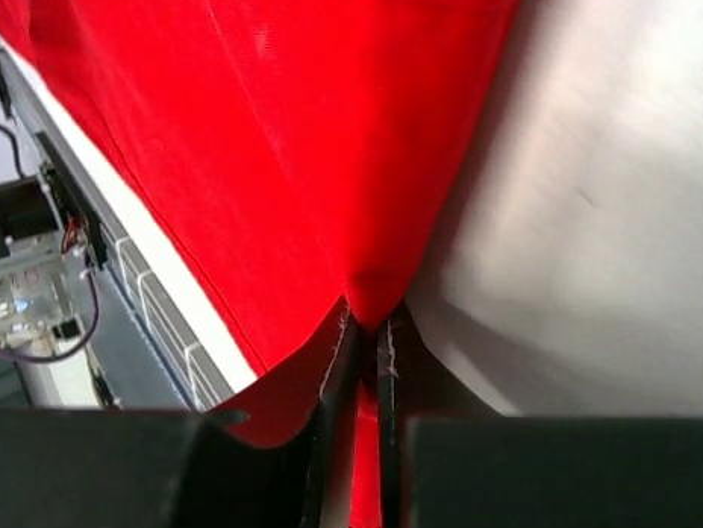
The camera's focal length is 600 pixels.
Q1. Is point (267, 113) further away from the camera than point (631, 184)? Answer yes or no.
A1. yes

Q2. Need the farther of the red fabric located at (264, 70) and point (482, 431) from the camera. Tell me briefly.
A2. My answer is the red fabric located at (264, 70).

Q3. please estimate depth for point (84, 170)
(in mm) Tell me briefly.
A3. Its depth is about 541 millimetres.

